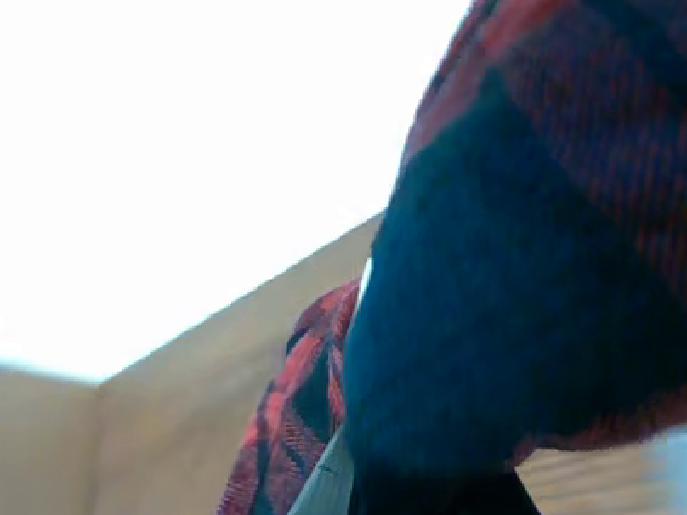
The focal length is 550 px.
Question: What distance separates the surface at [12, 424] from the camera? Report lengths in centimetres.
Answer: 68.3

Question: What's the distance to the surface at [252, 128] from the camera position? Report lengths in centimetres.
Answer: 46.6

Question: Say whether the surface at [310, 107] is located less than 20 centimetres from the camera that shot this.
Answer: no

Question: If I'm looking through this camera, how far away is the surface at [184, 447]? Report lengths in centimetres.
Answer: 62.9

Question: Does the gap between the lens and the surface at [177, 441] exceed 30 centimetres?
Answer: yes

